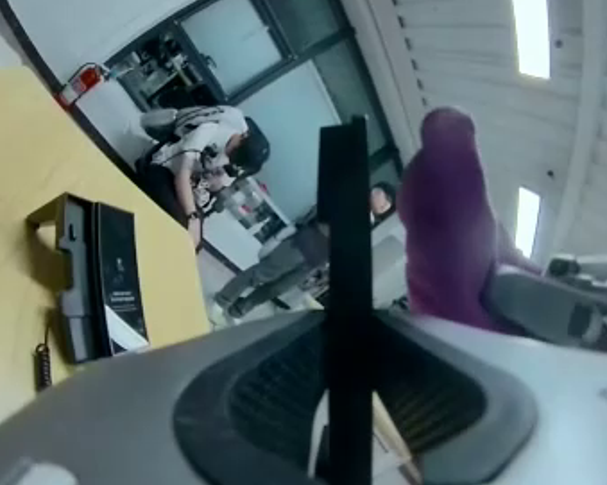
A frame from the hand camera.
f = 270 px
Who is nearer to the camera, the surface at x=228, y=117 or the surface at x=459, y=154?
surface at x=459, y=154
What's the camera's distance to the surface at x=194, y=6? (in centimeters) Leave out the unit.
163
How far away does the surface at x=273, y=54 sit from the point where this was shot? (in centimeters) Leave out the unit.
216
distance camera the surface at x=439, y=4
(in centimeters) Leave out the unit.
144
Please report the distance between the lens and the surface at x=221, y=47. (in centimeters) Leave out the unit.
197
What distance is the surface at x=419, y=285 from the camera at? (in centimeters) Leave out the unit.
13
